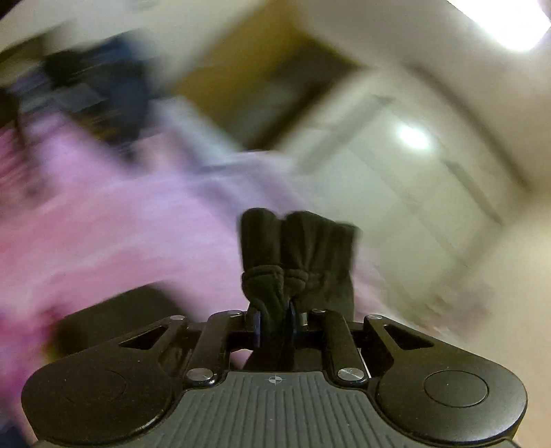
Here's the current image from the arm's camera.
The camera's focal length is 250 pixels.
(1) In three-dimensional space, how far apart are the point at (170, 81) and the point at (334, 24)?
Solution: about 1.58 meters
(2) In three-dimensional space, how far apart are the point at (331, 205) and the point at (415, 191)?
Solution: about 0.73 meters
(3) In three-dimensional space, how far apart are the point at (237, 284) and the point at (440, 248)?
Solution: about 1.95 meters
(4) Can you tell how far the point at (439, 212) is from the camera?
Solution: about 1.81 meters
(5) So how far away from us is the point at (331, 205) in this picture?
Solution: about 2.02 meters
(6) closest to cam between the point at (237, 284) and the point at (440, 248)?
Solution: the point at (237, 284)
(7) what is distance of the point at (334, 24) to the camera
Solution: about 1.73 meters
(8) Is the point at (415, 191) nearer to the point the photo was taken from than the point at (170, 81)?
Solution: nope
